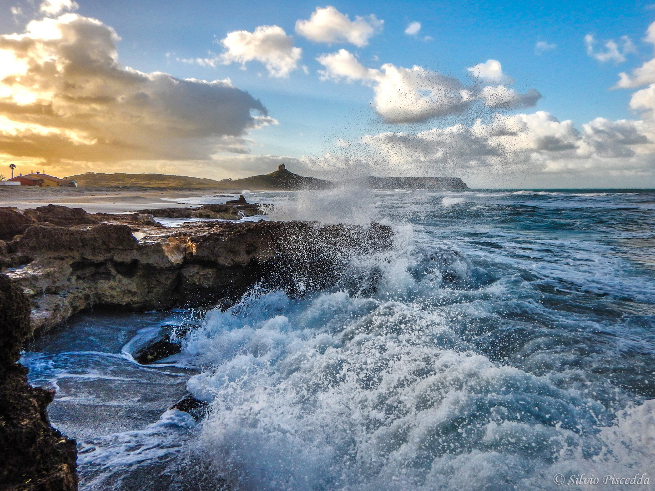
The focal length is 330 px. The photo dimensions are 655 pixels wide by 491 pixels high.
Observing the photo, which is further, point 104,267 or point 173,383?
point 104,267

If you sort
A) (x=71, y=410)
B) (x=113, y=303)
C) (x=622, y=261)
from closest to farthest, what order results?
(x=71, y=410)
(x=113, y=303)
(x=622, y=261)

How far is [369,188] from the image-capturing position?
46.4 feet

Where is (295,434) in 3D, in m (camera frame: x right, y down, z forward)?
(-0.25, 1.50, 2.65)

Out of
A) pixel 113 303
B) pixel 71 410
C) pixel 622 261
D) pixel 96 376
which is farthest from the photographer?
pixel 622 261

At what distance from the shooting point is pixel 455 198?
28281 mm

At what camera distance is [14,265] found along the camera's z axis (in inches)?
168

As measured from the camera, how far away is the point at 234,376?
3.49 m

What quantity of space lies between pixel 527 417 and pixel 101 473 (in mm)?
3236

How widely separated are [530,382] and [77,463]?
377 cm

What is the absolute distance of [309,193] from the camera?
47.4ft

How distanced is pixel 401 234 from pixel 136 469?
22.1 ft

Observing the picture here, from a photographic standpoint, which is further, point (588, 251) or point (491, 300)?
point (588, 251)

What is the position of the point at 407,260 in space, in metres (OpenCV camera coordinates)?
(1.58, 0.30, 6.63)

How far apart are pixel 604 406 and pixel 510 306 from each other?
235cm

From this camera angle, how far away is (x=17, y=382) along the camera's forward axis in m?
1.74

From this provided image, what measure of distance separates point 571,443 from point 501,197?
3549cm

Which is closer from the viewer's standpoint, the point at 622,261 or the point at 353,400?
the point at 353,400

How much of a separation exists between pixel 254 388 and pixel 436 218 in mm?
15336

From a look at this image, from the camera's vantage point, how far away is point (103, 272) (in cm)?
491

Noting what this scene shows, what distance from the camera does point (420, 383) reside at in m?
3.14

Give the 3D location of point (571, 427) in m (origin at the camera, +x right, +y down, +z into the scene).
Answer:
(1.95, 1.45, 2.68)

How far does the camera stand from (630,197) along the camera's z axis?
28.0 m
